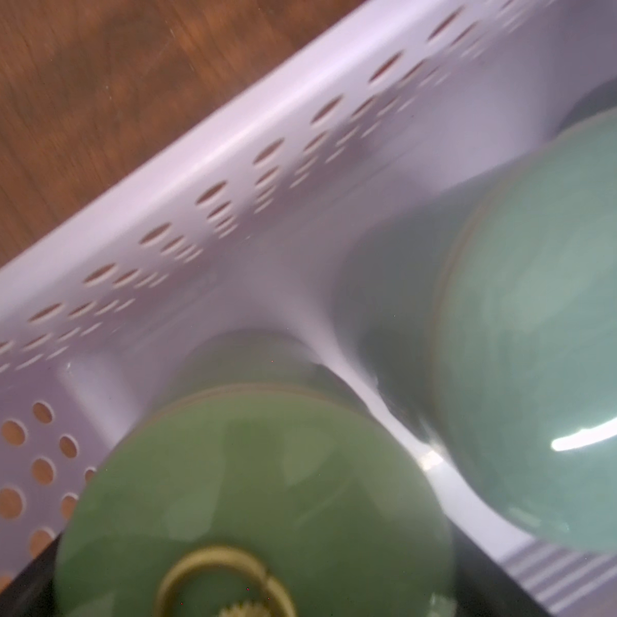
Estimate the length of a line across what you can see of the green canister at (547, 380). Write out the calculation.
Physical size: about 6.9 cm
Edge pixels: (547, 145), (547, 539)
Apparent size = 539 - 145 = 394 px
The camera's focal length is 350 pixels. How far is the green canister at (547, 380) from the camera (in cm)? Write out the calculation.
Distance from the camera = focal length * physical size / apparent size = 350 * 6.9 / 394 = 6.1 cm
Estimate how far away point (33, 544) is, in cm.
10.3
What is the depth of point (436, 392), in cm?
6.5
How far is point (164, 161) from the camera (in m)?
0.064
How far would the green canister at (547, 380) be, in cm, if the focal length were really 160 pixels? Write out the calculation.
Distance from the camera = focal length * physical size / apparent size = 160 * 6.9 / 394 = 2.8 cm
